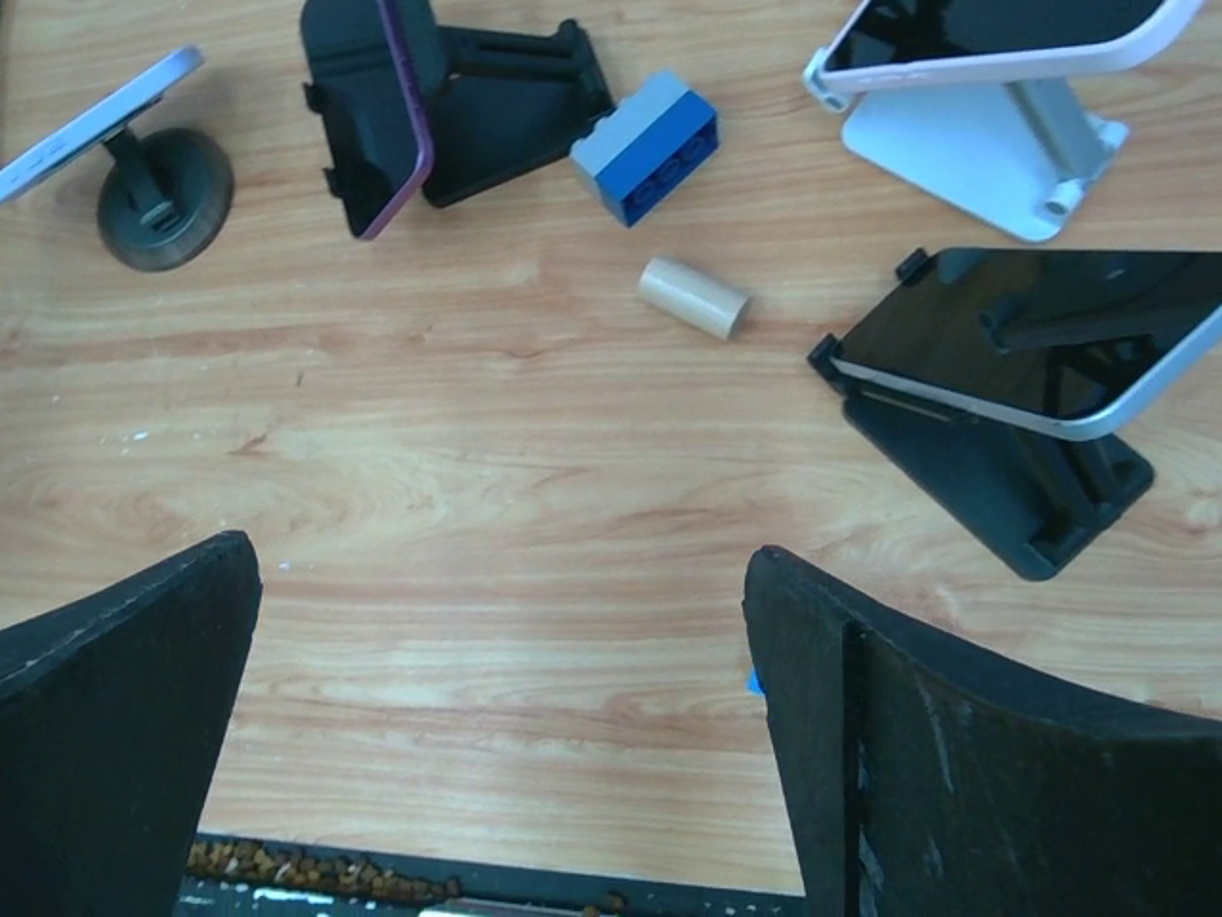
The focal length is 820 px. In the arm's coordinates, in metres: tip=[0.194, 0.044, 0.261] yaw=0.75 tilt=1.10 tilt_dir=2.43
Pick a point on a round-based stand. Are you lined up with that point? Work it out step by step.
Round-based stand: at (170, 182)
Going straight down, the gripper lands at: (644, 597)
Error right in the image ≈ -0.271 m
Error up in the image ≈ 0.249 m
Image right, in the arm's axes = (cos(yaw), sin(yaw)) = (cos(0.75), sin(0.75)) = (0.732, 0.682)
Image up, in the arm's axes = (-sin(yaw), cos(yaw)) = (-0.682, 0.732)
Move = error right × image right + error up × image up = -0.271 × (0.732, 0.682) + 0.249 × (-0.682, 0.732) = (-0.368, -0.003) m
Goal = tip + move = (0.194, 0.044) + (-0.368, -0.003) = (-0.174, 0.041) m
Distance to move = √((-0.368)² + (-0.003)²) = 0.368 m
Lined up (within 0.02 m)? 0.368 ≥ 0.02, so no
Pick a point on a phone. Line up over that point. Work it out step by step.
Phone: at (1041, 339)
Going straight down, the gripper lands at: (644, 597)
Error right in the image ≈ 0.143 m
Error up in the image ≈ 0.076 m
Image right, in the arm's axes = (cos(yaw), sin(yaw)) = (cos(0.75), sin(0.75)) = (0.732, 0.682)
Image up, in the arm's axes = (-sin(yaw), cos(yaw)) = (-0.682, 0.732)
Move = error right × image right + error up × image up = 0.143 × (0.732, 0.682) + 0.076 × (-0.682, 0.732) = (0.053, 0.153) m
Goal = tip + move = (0.194, 0.044) + (0.053, 0.153) = (0.247, 0.197) m
Distance to move = √(0.053² + 0.153²) = 0.162 m
Already lined up (within 0.02 m)? 0.162 ≥ 0.02, so no
